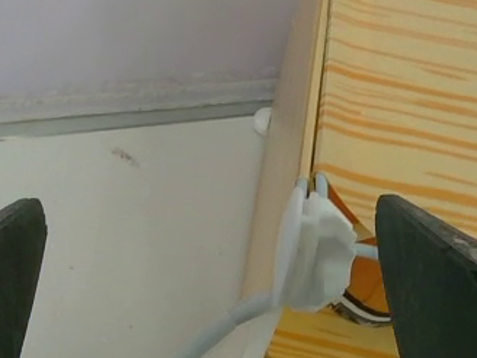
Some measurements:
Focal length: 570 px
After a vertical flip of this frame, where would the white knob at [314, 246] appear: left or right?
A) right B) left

A) right

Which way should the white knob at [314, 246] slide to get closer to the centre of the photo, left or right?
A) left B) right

A) left

